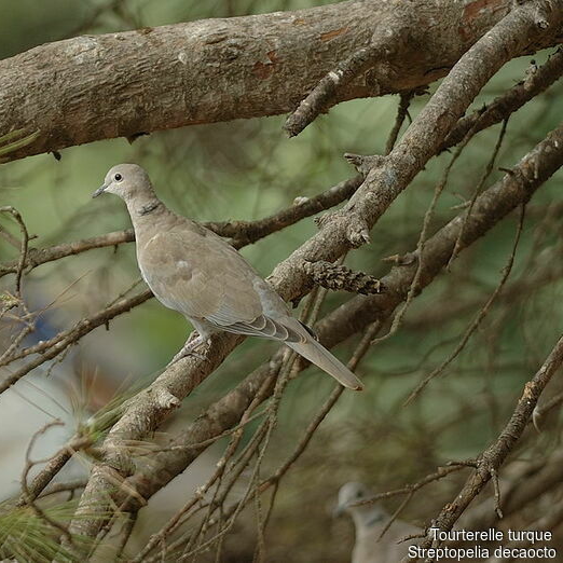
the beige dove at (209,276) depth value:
126.7 cm
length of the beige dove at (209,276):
29.0 cm
